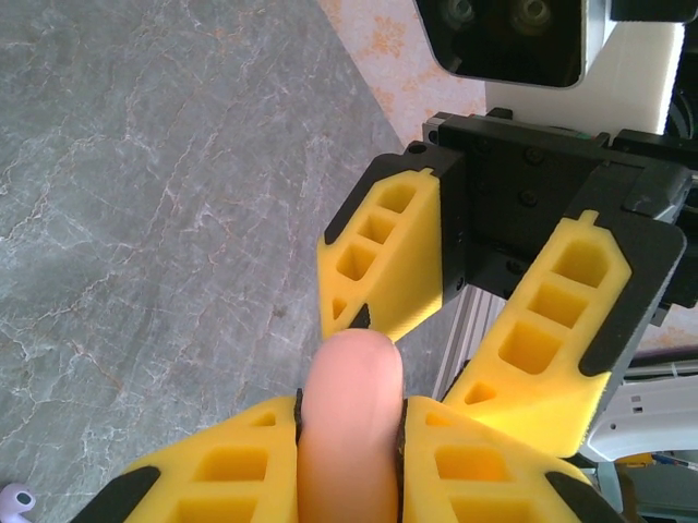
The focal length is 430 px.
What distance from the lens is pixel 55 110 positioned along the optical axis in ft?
0.872

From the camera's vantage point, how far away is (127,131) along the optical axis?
0.299m

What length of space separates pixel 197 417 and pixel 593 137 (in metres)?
0.275

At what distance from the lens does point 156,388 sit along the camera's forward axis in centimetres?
27.2

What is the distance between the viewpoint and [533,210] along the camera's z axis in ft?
0.452

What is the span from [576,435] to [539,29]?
0.096 m

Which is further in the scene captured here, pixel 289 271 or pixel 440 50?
pixel 289 271

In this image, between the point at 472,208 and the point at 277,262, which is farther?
the point at 277,262

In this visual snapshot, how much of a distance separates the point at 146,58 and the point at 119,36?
22mm

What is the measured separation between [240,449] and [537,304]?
0.075 metres

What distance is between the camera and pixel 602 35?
0.326ft

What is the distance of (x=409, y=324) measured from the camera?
5.74 inches

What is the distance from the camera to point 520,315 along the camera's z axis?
0.325ft

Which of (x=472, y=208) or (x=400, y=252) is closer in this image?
(x=400, y=252)

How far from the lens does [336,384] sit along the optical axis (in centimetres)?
8.0

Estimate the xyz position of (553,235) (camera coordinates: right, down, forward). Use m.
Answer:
(0.052, -0.007, 0.105)

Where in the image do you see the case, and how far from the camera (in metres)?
(349, 436), 0.074 metres

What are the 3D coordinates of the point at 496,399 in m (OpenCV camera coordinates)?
(0.033, 0.030, 0.093)
